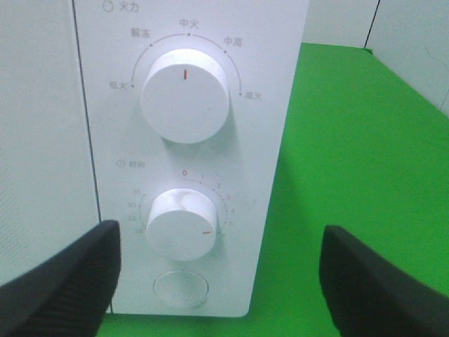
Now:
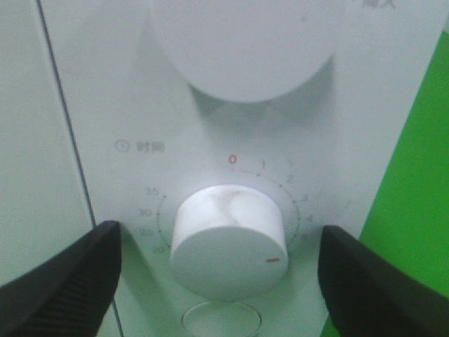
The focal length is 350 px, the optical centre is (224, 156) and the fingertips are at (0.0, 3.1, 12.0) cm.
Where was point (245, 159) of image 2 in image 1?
[192, 173]
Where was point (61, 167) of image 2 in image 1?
[83, 175]
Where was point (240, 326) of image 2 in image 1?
[194, 291]
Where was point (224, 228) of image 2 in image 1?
[177, 212]
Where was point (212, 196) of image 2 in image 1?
[172, 194]
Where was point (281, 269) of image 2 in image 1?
[212, 239]
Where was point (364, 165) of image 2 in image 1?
[260, 178]
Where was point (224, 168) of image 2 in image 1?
[179, 178]
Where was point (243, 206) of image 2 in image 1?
[190, 200]
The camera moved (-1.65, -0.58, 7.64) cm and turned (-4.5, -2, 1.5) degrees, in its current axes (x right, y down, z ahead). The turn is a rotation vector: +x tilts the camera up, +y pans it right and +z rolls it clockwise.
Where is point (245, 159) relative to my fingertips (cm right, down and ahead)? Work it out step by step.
Same point in image 1: (192, 173)
Lens distortion: small
Without the rotation = (192, 173) rotated by (4.5, 2, -1.5) degrees = (204, 146)
Parallax in x = 204 - 245 = -41 px
Pixels from centre = 204 - 224 = -20 px
Depth = (focal length · move right - pixels from centre · move ahead) / parallax = (350 · (-1.65) - (-20) · 7.64) / (-41) = (-577.5 - (-152.8)) / (-41) = -424.7 / (-41) = 10.4 cm
Right of the camera = (x - centre x) · depth / focal length = (245 - 224) · 10.4 / 350 = 0.6 cm
Down from the camera = (y - centre y) · depth / focal length = (159 - 156) · 10.4 / 350 = 0.1 cm
From the fingertips = (right, down, depth) - fingertips = (0.6, 0.1, 10.4) - (0.0, 3.1, 12.0) = (0.6, -3.0, -1.6) cm
Would closing now pinch that exact spot? no
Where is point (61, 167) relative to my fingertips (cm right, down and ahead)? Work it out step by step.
Same point in image 1: (83, 175)
Lens distortion: small
Without the rotation = (83, 175) rotated by (4.5, 2, -1.5) degrees = (97, 151)
Parallax in x = 97 - 61 = 36 px
Pixels from centre = 97 - 224 = -127 px
Depth = (focal length · move right - pixels from centre · move ahead) / parallax = (350 · (-1.65) - (-127) · 7.64) / 36 = (-577.5 - (-970.28)) / 36 = 392.78 / 36 = 10.9 cm
Right of the camera = (x - centre x) · depth / focal length = (61 - 224) · 10.9 / 350 = -5.1 cm
Down from the camera = (y - centre y) · depth / focal length = (167 - 156) · 10.9 / 350 = 0.3 cm
From the fingertips = (right, down, depth) - fingertips = (-5.1, 0.3, 10.9) - (0.0, 3.1, 12.0) = (-5.1, -2.8, -1.1) cm
Would closing now pinch that exact spot? no
